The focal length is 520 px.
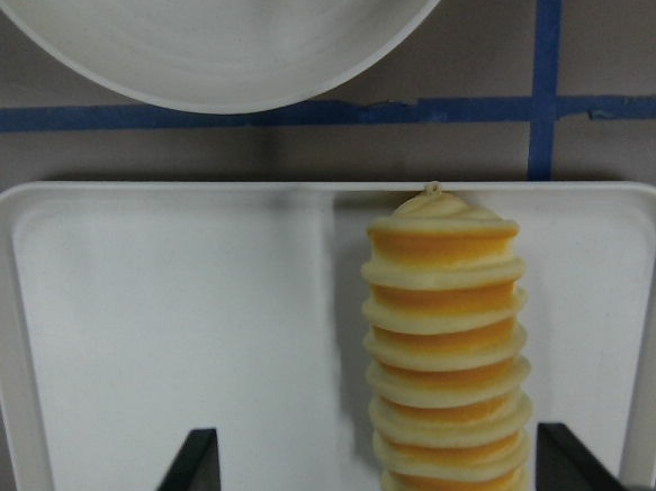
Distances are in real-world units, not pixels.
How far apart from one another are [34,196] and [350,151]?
0.14m

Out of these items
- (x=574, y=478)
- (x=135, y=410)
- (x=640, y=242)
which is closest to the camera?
(x=574, y=478)

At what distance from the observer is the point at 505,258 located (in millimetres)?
196

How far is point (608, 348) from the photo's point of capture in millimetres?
238

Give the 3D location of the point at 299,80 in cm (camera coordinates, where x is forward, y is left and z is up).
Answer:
(19.5, 1.0, 6.1)

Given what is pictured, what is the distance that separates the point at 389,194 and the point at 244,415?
127 millimetres

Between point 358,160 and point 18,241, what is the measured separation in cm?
15.5

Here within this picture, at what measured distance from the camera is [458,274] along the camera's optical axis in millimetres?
188

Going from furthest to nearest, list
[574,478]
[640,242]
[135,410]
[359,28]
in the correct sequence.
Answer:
1. [135,410]
2. [640,242]
3. [359,28]
4. [574,478]

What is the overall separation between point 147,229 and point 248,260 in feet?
0.15

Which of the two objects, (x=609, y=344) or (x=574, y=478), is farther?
(x=609, y=344)

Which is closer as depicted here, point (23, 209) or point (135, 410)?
point (23, 209)

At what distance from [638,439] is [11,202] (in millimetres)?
303

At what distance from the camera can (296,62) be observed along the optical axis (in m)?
0.20

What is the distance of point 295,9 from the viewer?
20.4 cm

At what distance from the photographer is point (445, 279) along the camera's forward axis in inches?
7.41

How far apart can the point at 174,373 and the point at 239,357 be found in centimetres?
3.2

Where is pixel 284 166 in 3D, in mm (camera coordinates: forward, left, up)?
(223, 19, 34)

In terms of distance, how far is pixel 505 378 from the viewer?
0.20 m

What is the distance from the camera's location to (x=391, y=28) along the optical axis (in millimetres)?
186

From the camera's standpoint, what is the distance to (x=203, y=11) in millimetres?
205

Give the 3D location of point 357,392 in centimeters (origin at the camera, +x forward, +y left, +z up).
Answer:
(24.8, -1.4, -7.0)
